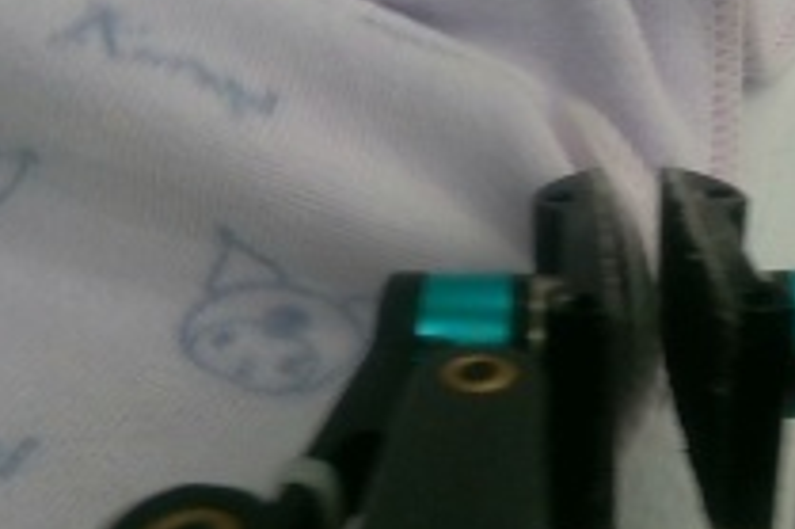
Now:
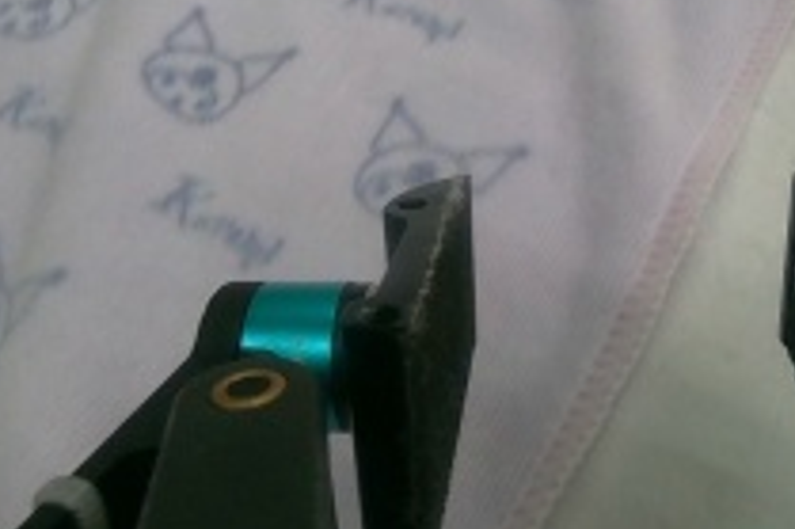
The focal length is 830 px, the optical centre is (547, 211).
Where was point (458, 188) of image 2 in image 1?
moved
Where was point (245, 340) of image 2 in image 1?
on the gripper
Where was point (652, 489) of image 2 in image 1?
out of view
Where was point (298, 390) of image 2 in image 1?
on the gripper
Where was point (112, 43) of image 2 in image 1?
out of view
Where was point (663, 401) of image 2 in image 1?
out of view
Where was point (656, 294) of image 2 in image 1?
out of view
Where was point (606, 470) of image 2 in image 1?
out of view
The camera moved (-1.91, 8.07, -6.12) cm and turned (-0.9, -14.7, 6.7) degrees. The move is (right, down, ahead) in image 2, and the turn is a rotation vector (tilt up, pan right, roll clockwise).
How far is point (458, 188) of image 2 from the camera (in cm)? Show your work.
Match in image 1: it moved, so can't triangulate
Depth ≈ 10.2 cm
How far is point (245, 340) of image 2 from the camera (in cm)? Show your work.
Match in image 1: it moves with the camera, so can't triangulate
Depth ≈ 7.8 cm
